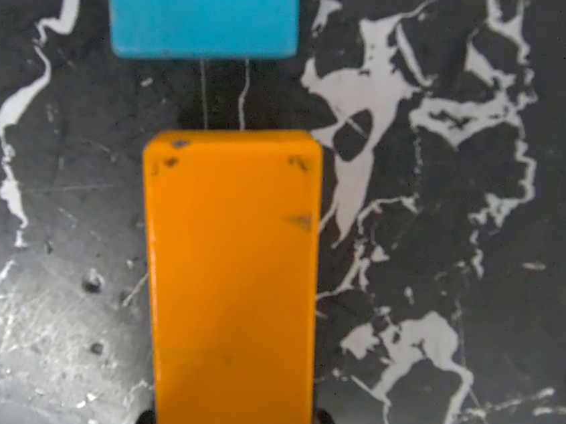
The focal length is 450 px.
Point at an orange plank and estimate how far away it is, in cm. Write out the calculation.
Pixel: (233, 186)
Edges: (154, 352), (313, 352)
Size in pixels = 313 - 154 = 159 px
Physical size: about 2.5 cm
Distance from the camera = focal length * physical size / size in pixels = 450 * 2.5 / 159 = 7.1 cm
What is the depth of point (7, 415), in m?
0.10
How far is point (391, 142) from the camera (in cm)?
8.9
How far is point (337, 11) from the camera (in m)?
0.08
